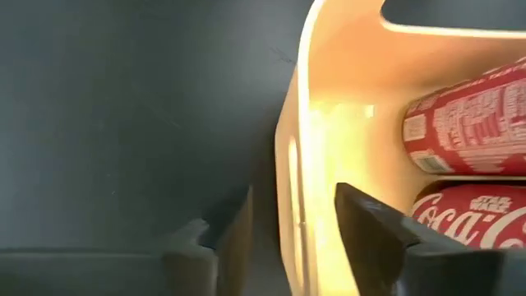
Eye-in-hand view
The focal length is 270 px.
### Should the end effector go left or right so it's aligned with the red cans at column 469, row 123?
right

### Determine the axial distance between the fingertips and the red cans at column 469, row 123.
5.1 centimetres

